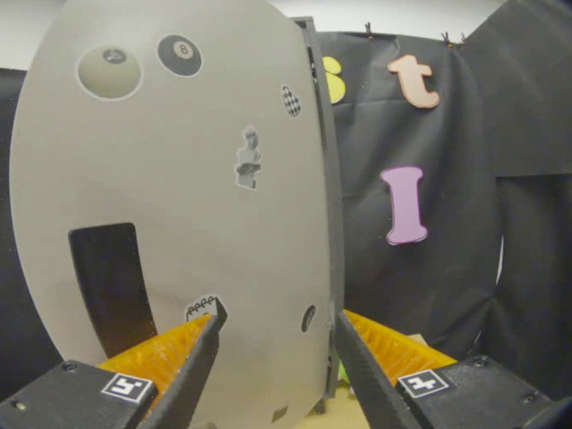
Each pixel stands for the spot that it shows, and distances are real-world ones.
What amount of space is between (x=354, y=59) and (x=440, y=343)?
1183 mm

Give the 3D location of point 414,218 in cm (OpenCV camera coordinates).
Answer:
(39.1, 1.3, 76.0)

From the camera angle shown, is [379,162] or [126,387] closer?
[126,387]

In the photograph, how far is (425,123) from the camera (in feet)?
2.395

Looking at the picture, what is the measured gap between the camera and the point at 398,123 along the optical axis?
0.746 meters

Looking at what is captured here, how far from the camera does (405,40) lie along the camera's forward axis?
0.702m

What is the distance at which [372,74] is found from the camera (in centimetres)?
74.3

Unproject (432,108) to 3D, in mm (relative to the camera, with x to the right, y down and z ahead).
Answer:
(478, -389, 718)

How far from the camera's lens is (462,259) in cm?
74.4

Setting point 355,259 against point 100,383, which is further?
point 355,259

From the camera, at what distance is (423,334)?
0.785m

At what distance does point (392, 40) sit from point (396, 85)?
9.19 inches

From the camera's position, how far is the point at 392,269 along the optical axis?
2.577ft

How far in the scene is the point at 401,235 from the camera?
0.771 metres

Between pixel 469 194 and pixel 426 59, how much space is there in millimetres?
547

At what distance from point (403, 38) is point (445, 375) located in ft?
3.547

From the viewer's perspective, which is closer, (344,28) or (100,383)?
(100,383)
